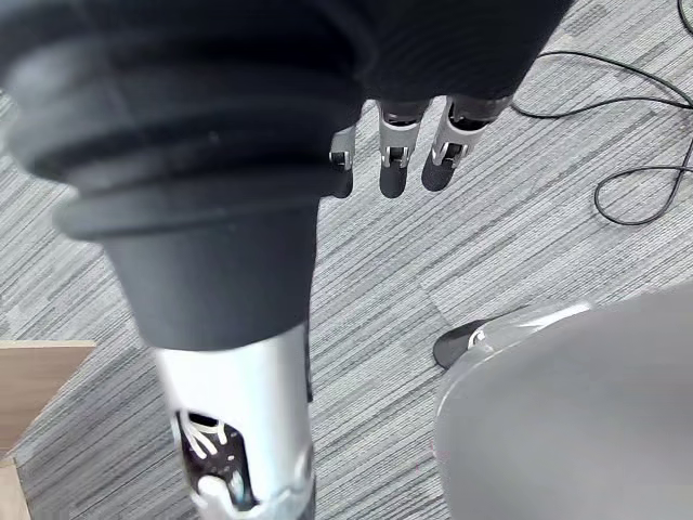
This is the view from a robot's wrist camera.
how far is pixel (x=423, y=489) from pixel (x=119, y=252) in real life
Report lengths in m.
0.675 m
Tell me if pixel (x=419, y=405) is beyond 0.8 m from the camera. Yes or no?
no
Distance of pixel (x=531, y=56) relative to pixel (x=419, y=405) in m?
0.607 m
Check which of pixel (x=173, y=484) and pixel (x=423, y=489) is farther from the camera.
pixel (x=173, y=484)
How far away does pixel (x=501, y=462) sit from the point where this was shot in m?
0.171 m
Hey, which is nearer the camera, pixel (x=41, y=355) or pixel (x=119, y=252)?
pixel (x=119, y=252)
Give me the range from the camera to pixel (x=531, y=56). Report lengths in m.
0.068 m
